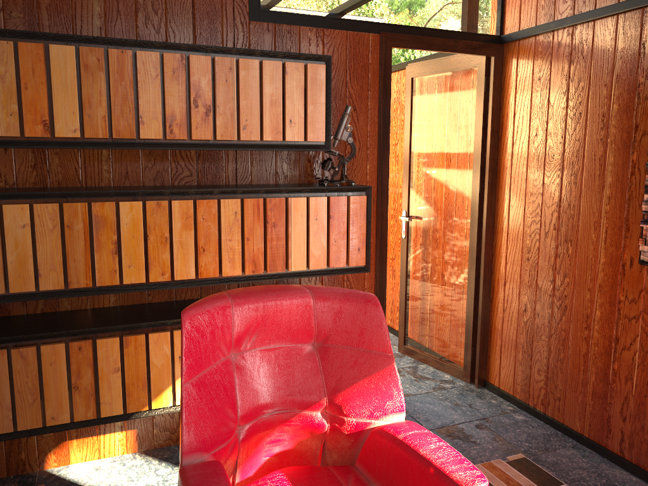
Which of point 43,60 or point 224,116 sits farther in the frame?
point 224,116

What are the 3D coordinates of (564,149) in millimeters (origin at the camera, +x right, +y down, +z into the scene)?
(1142, -446, 2661)

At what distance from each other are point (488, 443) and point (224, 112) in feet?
6.29

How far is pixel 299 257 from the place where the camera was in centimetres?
237

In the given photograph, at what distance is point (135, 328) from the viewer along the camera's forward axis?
2.18 m

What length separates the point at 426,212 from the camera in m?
3.54

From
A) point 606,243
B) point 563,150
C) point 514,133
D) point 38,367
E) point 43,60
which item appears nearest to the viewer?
point 43,60

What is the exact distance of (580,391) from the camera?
2.65 m

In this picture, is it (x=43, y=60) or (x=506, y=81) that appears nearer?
(x=43, y=60)

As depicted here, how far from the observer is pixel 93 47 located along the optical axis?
1.98m

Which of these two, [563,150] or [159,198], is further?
[563,150]

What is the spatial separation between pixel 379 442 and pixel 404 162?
8.12ft

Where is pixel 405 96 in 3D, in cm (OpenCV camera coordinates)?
(53, -94, 360)

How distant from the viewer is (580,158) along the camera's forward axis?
2576mm

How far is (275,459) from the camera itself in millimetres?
1656

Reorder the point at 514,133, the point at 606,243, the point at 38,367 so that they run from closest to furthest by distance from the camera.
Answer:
the point at 38,367 < the point at 606,243 < the point at 514,133

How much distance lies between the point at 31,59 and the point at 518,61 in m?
2.26

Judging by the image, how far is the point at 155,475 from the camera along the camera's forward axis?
93.0 inches

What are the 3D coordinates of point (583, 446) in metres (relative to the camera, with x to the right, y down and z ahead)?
(1.21, 0.95, 2.62)

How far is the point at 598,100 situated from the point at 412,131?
4.26 feet

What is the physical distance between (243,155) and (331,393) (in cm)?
132

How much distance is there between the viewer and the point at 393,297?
13.9ft

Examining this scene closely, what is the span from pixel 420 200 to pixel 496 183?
583mm
